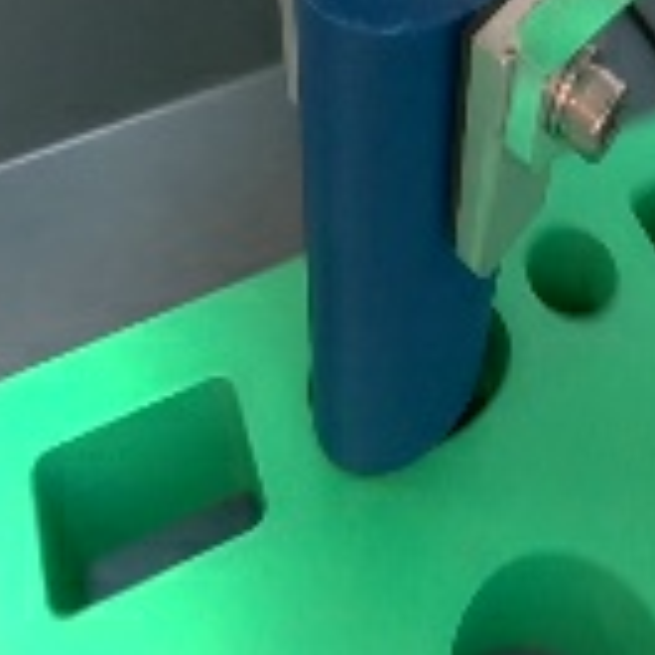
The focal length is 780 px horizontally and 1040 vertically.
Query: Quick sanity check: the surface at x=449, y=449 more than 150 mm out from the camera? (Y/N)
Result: Y
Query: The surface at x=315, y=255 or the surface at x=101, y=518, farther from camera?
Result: the surface at x=101, y=518
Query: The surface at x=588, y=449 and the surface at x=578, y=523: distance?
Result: 16 mm
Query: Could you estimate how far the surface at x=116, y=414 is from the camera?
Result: 204 mm
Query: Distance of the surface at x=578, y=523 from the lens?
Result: 186 mm
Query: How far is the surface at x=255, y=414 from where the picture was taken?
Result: 203 mm
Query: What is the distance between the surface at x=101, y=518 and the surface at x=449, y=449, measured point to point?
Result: 102 mm
